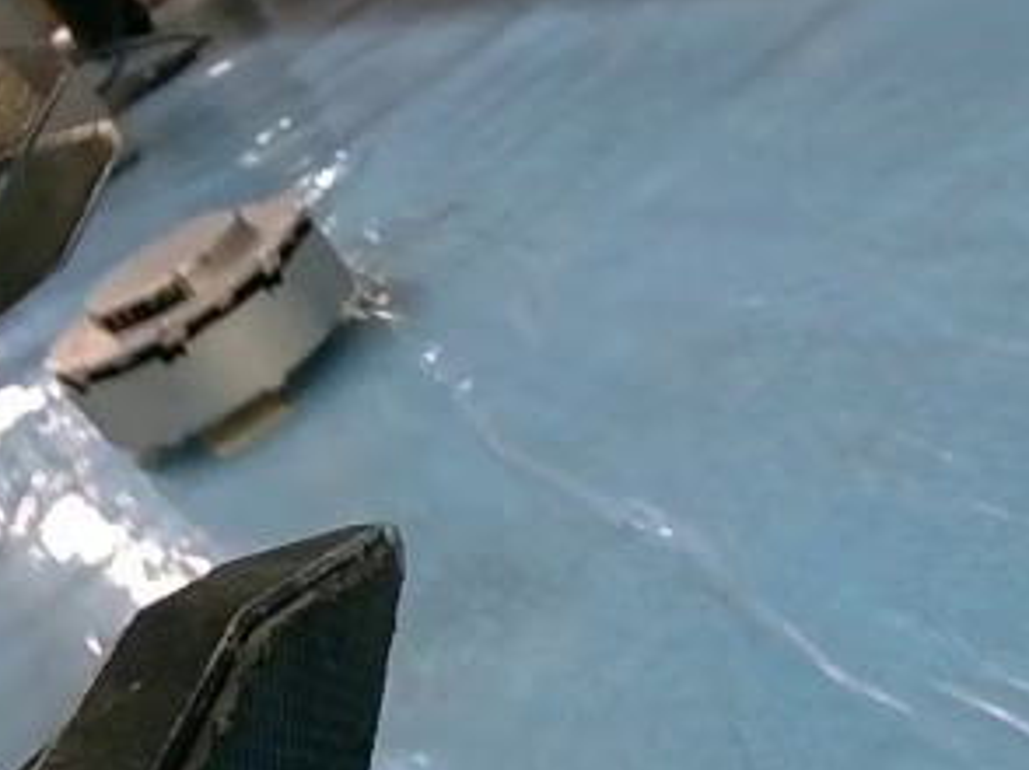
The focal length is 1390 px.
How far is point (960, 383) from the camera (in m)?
0.257
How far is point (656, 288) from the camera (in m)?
0.346
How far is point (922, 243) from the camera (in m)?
0.302
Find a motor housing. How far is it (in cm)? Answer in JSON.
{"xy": [204, 320], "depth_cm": 38.1}
